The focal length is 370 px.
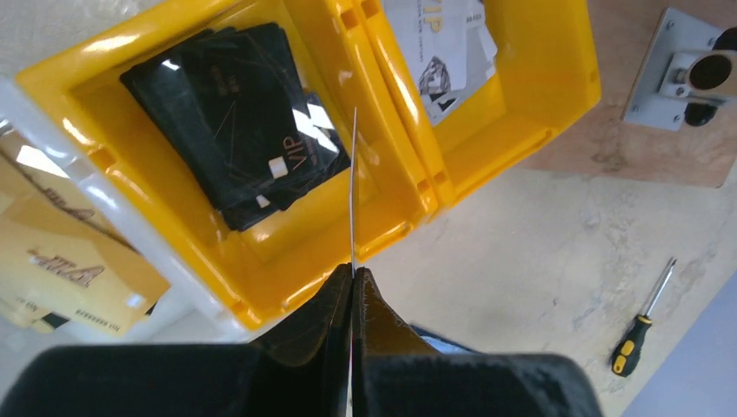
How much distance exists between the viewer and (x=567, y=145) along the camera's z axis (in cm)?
34.5

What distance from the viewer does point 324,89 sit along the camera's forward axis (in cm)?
22.3

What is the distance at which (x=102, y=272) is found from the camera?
20.7cm

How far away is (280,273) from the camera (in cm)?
25.0

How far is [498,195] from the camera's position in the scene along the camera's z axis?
1.142ft

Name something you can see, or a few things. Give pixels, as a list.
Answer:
- thin credit card (352, 208)

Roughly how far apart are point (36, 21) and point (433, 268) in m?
0.312

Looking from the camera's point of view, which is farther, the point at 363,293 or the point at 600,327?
the point at 600,327

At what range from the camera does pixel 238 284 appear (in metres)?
0.188

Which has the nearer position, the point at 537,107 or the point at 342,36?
the point at 342,36

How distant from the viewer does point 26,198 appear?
0.182 metres

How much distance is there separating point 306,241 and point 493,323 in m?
0.264

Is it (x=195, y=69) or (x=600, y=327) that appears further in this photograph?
(x=600, y=327)

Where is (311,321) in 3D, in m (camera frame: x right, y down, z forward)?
(-0.015, 0.026, 0.089)

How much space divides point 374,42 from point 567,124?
0.506ft

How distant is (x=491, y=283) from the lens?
1.293ft

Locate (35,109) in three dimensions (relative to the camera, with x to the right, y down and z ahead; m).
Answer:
(-0.116, -0.035, 0.126)

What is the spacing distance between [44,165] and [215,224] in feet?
0.274
